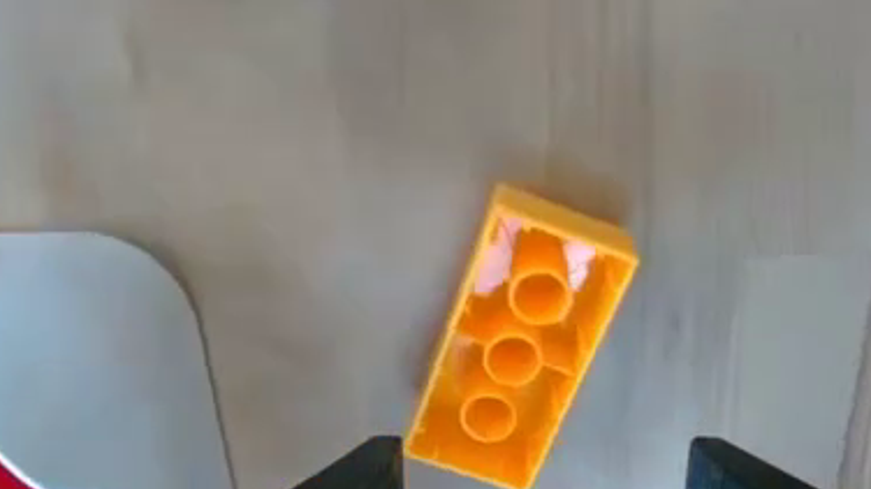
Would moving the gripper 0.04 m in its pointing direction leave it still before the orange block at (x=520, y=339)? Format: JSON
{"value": true}

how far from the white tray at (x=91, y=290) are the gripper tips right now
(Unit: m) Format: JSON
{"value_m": 0.109}

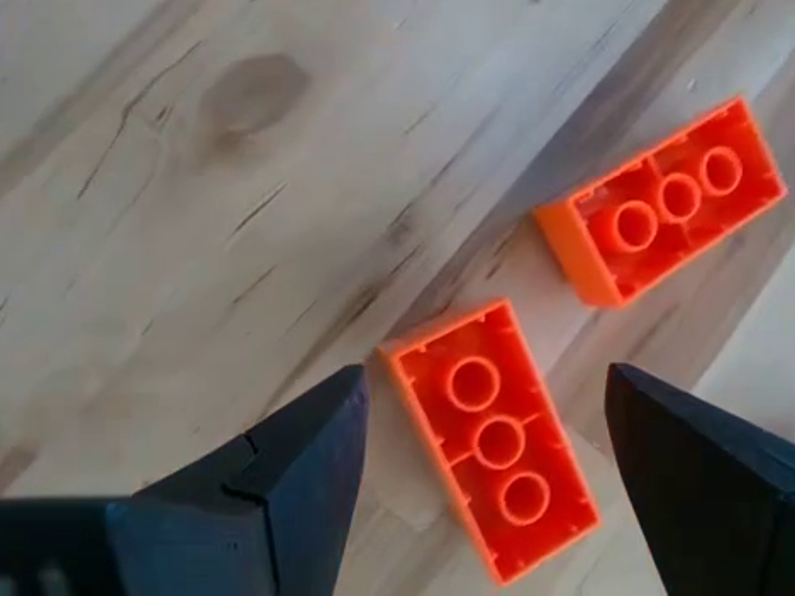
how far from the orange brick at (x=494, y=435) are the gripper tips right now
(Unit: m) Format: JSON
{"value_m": 0.033}

